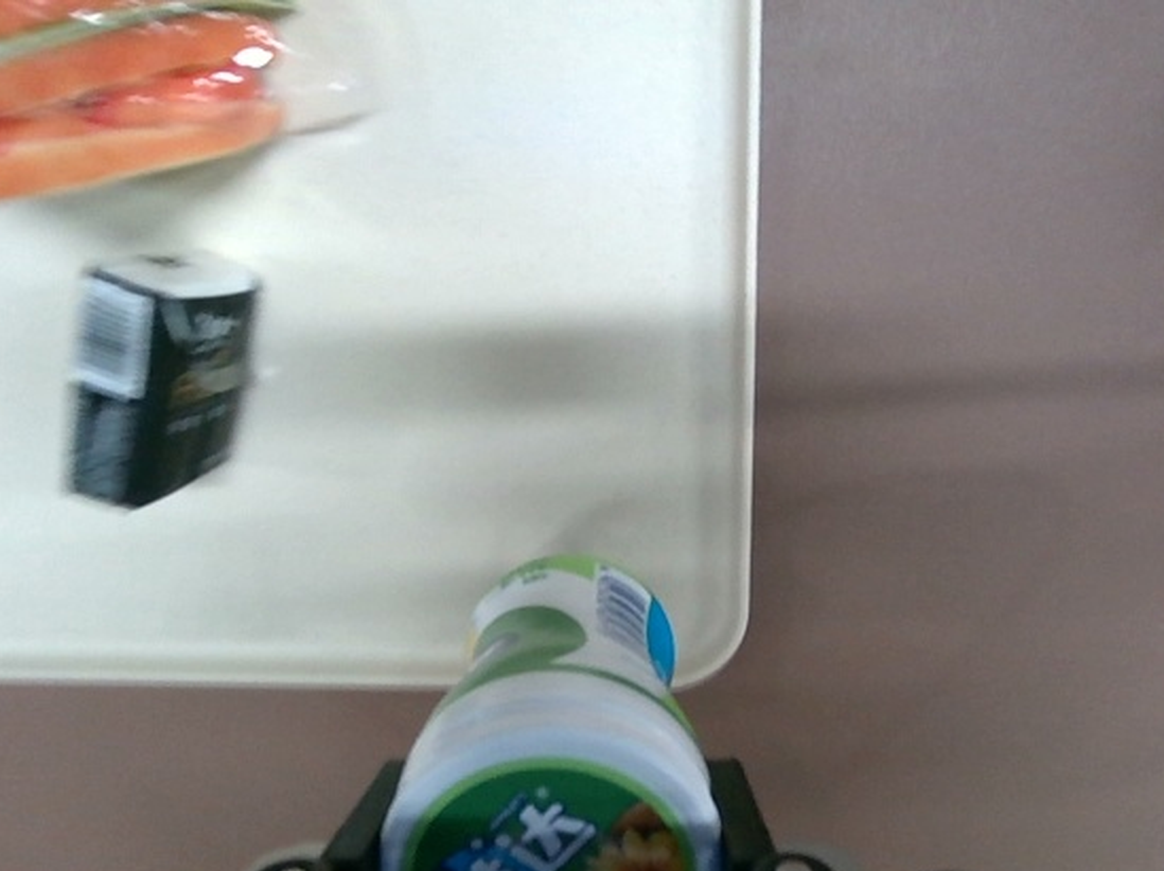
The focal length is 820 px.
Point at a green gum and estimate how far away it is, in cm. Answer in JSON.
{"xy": [552, 838], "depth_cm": 12.6}
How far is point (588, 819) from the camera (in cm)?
12.5
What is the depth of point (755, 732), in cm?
33.2
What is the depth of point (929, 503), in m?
0.291
